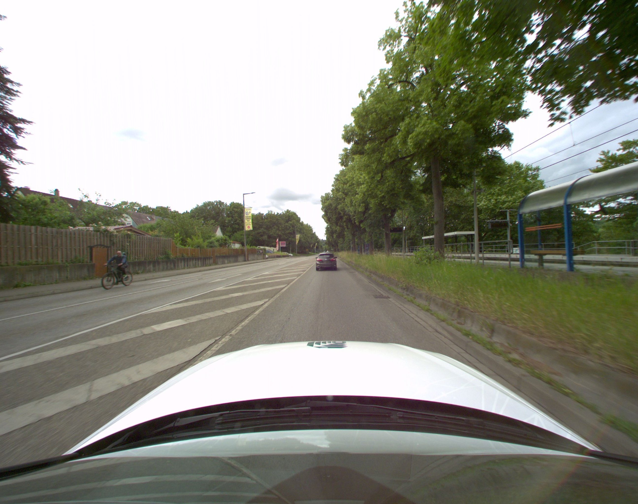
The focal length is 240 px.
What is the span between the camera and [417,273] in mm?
6973

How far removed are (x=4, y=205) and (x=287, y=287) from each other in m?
14.1

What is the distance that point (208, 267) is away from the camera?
84.1ft

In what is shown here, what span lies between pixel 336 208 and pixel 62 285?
69.8 feet

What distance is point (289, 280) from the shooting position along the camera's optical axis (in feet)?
43.0

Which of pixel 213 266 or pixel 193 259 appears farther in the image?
pixel 213 266

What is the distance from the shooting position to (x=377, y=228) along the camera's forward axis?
19657mm

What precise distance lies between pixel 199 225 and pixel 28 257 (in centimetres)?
2148

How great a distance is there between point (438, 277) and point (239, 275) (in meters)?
13.6

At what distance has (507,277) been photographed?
5067 mm

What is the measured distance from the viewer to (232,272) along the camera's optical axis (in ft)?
62.2

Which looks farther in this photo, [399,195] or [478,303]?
[399,195]

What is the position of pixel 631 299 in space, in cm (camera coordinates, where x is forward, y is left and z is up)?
(293, -378, -59)

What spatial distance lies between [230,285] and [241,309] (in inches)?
221

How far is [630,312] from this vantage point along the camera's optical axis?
8.96ft

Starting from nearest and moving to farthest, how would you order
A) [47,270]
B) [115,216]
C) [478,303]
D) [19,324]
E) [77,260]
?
[478,303] < [19,324] < [47,270] < [77,260] < [115,216]

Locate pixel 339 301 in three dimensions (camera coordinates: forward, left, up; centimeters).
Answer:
(727, -48, -154)

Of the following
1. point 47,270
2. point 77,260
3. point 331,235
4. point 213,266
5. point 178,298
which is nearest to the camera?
point 178,298

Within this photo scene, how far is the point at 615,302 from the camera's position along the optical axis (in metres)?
3.07

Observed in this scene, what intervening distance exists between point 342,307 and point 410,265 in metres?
3.35

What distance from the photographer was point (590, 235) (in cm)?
2626

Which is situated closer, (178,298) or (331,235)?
(178,298)

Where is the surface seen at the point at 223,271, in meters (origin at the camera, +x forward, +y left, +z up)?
(20.93, 8.79, -1.77)
